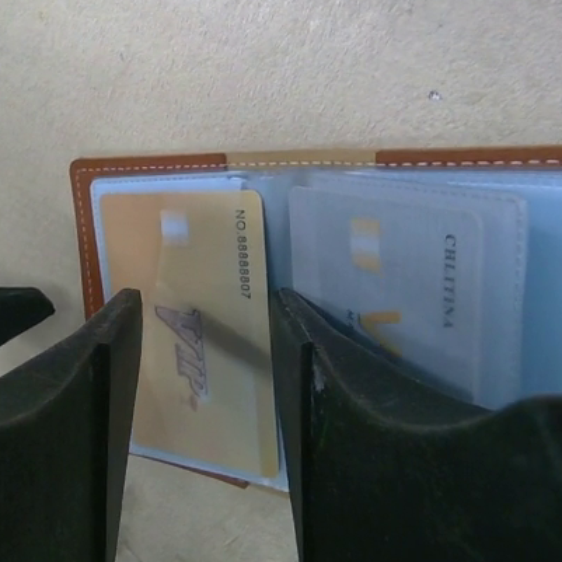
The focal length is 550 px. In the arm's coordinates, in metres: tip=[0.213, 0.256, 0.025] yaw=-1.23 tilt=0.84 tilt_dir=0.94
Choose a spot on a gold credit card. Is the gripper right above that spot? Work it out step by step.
Gold credit card: at (189, 248)
Spot straight below the gripper: (215, 294)
Offset right in the picture ≈ -0.007 m
Offset up in the picture ≈ 0.012 m
Picture right, in the arm's axes = (cos(yaw), sin(yaw)) = (cos(-1.23), sin(-1.23)) = (0.334, -0.942)
Picture up, in the arm's axes = (-sin(yaw), cos(yaw)) = (0.942, 0.334)
Move = offset right * picture right + offset up * picture up = -0.007 * (0.334, -0.942) + 0.012 * (0.942, 0.334) = (0.009, 0.011) m
Goal = tip + move = (0.213, 0.256) + (0.009, 0.011) = (0.222, 0.267) m
Distance to move = sqrt(0.009^2 + 0.011^2) = 0.014 m
Lined up (within 0.02 m)? 0.014 < 0.02, so yes
